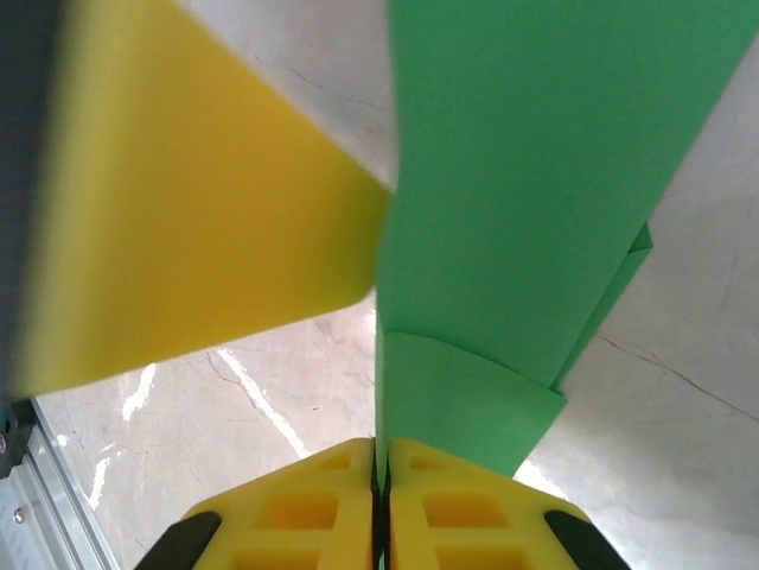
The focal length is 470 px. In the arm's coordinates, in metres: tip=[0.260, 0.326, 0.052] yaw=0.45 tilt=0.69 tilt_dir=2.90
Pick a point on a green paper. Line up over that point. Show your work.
Green paper: at (463, 404)
Spot straight below the gripper: (451, 416)
Error right in the picture: about 0.003 m
Error up in the picture: about 0.004 m
Picture right, in the arm's axes = (cos(yaw), sin(yaw)) = (cos(0.45), sin(0.45)) = (0.900, 0.435)
Picture up, in the arm's axes = (-sin(yaw), cos(yaw)) = (-0.435, 0.900)
Move = error right * picture right + error up * picture up = 0.003 * (0.900, 0.435) + 0.004 * (-0.435, 0.900) = (0.001, 0.005) m
Goal = tip + move = (0.260, 0.326) + (0.001, 0.005) = (0.261, 0.331) m
Distance to move = sqrt(0.001^2 + 0.005^2) = 0.005 m
Lined up already (within 0.02 m)? 0.005 < 0.02, so yes
